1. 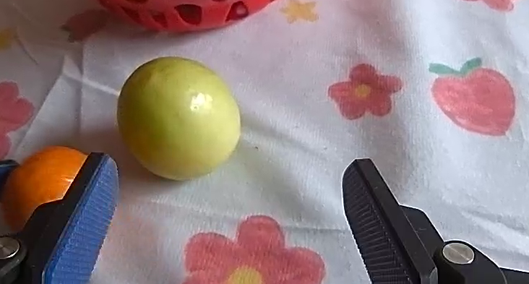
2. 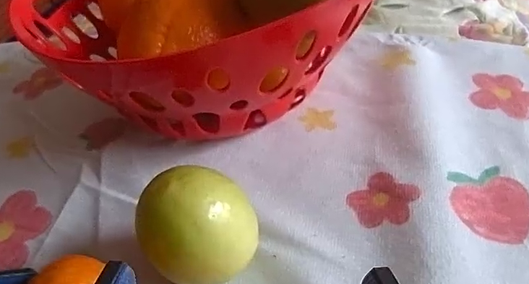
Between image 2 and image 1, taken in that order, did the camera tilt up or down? Down.
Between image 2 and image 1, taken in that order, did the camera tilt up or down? Down.
